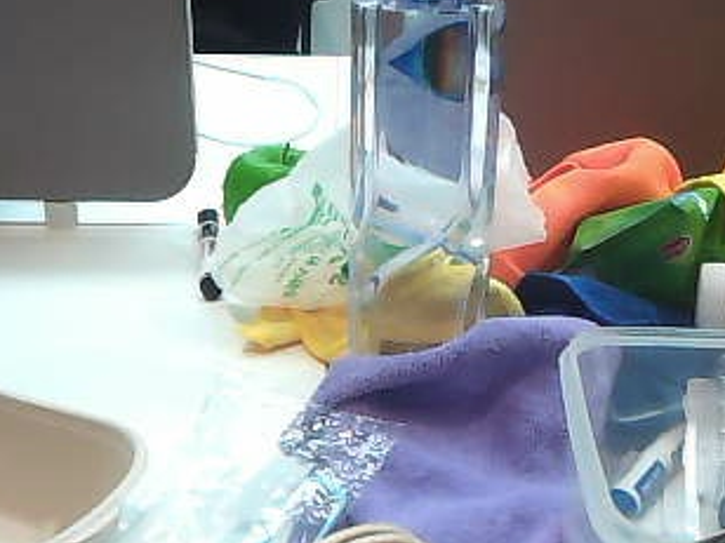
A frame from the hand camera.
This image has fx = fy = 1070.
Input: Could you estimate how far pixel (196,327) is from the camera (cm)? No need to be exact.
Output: 62 centimetres
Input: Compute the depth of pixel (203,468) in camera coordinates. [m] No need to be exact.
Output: 0.40 metres
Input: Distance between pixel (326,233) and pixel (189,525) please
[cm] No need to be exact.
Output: 24 centimetres
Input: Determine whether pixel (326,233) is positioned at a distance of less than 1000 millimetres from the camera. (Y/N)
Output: Y
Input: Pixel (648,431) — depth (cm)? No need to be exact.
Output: 44 centimetres
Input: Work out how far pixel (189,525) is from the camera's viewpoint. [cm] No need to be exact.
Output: 37 centimetres
